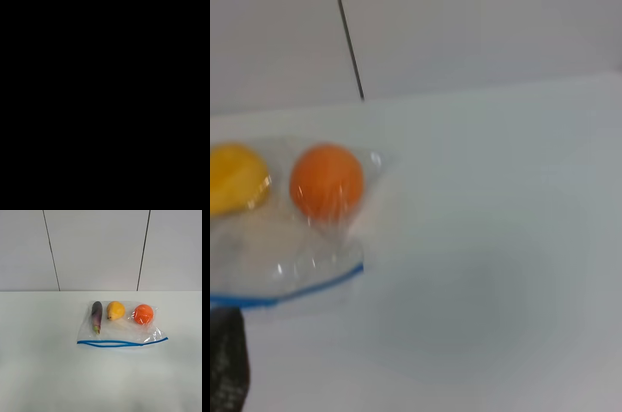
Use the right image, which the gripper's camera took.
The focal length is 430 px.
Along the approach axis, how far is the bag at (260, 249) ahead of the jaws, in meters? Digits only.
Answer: 0.347
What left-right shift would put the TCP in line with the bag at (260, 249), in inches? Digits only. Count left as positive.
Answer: 7.6
